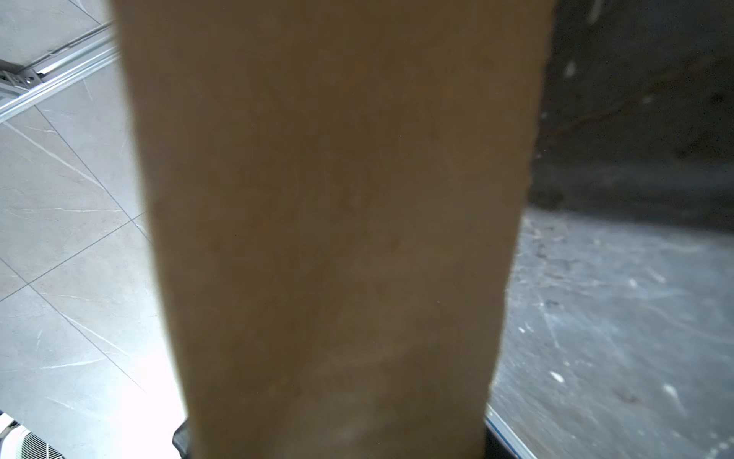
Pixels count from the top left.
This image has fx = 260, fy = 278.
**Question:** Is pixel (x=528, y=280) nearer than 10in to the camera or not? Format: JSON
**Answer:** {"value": true}

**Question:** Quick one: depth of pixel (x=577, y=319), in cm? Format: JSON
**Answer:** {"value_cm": 10.5}

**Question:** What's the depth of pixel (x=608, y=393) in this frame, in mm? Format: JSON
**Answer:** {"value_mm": 112}

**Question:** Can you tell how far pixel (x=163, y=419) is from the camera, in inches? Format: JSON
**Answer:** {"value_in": 28.1}

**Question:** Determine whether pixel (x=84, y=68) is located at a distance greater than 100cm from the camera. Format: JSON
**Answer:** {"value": false}

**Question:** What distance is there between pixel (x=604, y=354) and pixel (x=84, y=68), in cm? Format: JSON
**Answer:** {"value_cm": 84.5}

